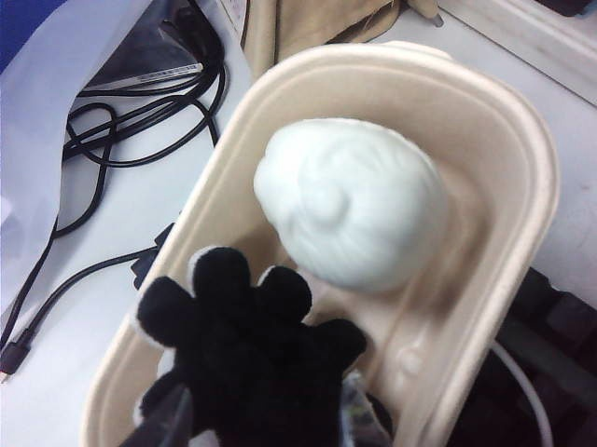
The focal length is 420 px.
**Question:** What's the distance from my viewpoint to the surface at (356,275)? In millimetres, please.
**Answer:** 140

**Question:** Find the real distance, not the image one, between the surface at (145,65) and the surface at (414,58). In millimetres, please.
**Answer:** 219

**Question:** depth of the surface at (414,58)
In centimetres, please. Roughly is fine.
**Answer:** 14

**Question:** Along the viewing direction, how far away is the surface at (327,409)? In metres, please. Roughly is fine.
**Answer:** 0.13

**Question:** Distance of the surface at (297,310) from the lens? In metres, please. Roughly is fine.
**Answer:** 0.15

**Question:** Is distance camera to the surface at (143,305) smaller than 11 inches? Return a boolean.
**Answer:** true

